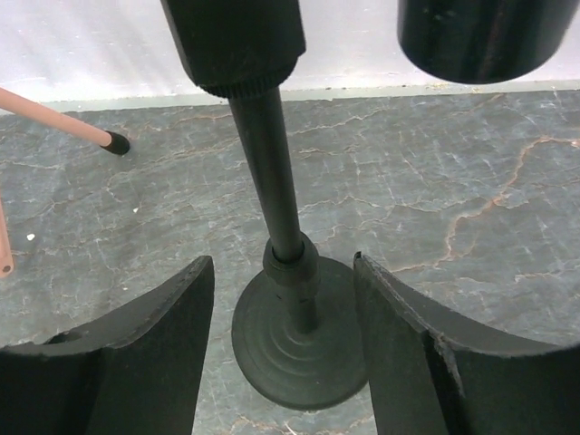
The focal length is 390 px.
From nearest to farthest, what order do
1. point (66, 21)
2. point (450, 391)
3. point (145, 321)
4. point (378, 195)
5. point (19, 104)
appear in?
1. point (450, 391)
2. point (145, 321)
3. point (19, 104)
4. point (378, 195)
5. point (66, 21)

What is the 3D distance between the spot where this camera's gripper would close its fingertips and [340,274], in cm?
15.4

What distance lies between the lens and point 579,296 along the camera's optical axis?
281 millimetres

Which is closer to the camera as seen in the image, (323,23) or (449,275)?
(449,275)

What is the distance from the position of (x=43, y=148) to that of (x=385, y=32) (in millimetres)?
355

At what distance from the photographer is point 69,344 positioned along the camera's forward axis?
6.7 cm

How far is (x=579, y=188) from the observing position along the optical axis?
321 millimetres

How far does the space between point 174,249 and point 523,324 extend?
0.890ft

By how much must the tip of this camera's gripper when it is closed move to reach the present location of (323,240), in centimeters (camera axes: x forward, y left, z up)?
(17.0, -3.0, -0.2)

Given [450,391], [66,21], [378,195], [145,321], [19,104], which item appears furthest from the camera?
[66,21]

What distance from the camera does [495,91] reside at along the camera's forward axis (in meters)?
0.376

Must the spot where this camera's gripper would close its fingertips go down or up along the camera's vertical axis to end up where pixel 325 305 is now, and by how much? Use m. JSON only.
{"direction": "down", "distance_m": 0.045}

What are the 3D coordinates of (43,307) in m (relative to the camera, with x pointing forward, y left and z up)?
(0.315, 0.200, -0.073)

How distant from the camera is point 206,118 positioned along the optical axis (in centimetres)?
39.4

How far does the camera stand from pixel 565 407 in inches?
1.63

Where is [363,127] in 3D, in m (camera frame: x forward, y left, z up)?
(0.370, -0.070, 0.085)

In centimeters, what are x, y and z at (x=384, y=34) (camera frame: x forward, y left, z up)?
(35.4, -8.6, 16.5)

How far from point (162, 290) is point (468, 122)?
13.42 inches

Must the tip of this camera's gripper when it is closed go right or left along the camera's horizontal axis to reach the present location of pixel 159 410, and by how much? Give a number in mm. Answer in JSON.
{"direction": "left", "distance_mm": 26}

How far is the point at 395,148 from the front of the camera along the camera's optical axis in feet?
1.166

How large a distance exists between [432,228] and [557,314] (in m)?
0.104

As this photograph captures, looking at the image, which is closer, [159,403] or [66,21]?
[159,403]

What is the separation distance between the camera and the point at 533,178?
32.9 centimetres

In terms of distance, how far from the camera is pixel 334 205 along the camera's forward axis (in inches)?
13.14

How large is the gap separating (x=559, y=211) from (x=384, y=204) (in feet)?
0.451

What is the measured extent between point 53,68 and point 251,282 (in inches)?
12.75
